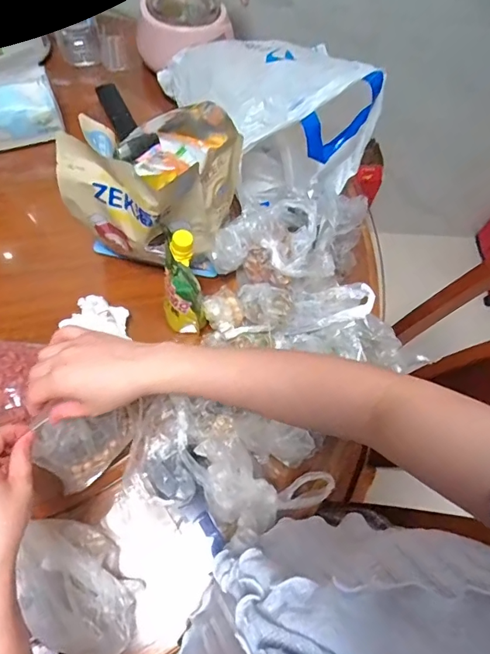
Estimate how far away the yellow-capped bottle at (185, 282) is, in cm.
58.1
